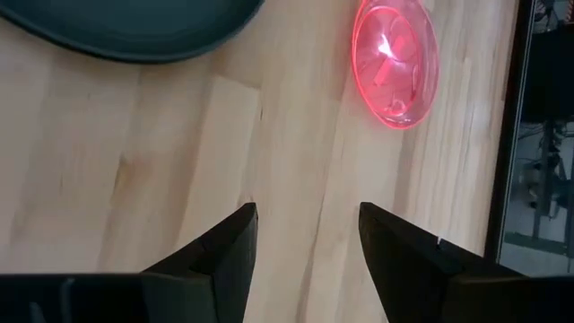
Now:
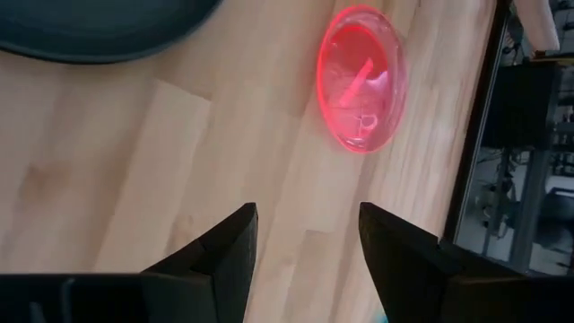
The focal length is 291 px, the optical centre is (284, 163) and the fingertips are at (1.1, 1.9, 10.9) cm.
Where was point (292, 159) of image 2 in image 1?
[336, 139]
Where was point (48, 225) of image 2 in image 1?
[139, 209]
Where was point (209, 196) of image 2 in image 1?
[266, 177]
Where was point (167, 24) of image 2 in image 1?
[219, 24]
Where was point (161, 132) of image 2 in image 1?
[220, 122]
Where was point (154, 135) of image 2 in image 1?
[215, 125]
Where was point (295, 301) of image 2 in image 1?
[351, 276]
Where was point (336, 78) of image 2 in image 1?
[369, 58]
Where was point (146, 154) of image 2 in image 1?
[210, 143]
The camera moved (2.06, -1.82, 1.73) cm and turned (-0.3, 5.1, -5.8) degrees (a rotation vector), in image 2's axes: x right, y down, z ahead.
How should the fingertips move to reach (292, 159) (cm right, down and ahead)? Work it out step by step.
Match in image 1: (336, 139)
Lens distortion: small
Corrected for the turn = (336, 139) rotated by (0.3, -5.1, 5.8) degrees = (312, 142)
Shift in x = 312 - 292 = 20 px
Pixels from centre = 312 - 284 = 28 px
Depth = (focal length · move right - pixels from centre · move ahead) / shift = (291 · 2.06 - 28 · 1.73) / 20 = (599.46 - 48.44) / 20 = 551.02 / 20 = 27.6 cm
Right of the camera = (x - centre x) · depth / focal length = (292 - 284) · 27.6 / 291 = 0.8 cm
Down from the camera = (y - centre y) · depth / focal length = (159 - 163) · 27.6 / 291 = -0.4 cm
From the fingertips = (right, down, depth) - fingertips = (0.8, -0.4, 27.6) - (1.1, 1.9, 10.9) = (-0.3, -2.3, 16.7) cm
Would closing now pinch that exact spot? no
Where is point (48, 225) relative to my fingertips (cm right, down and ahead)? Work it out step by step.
Match in image 1: (139, 209)
Lens distortion: small
Corrected for the turn = (139, 209) rotated by (0.3, -5.1, 5.8) degrees = (101, 193)
Shift in x = 101 - 48 = 53 px
Pixels from centre = 101 - 284 = -183 px
Depth = (focal length · move right - pixels from centre · move ahead) / shift = (291 · 2.06 - (-183) · 1.73) / 53 = (599.46 - (-316.59)) / 53 = 916.05 / 53 = 17.3 cm
Right of the camera ≈ -14.2 cm
Down from the camera ≈ 3.8 cm
From the fingertips = (right, down, depth) - fingertips = (-14.2, 3.8, 17.3) - (1.1, 1.9, 10.9) = (-15.3, 1.9, 6.4) cm
Would closing now pinch that exact spot? no
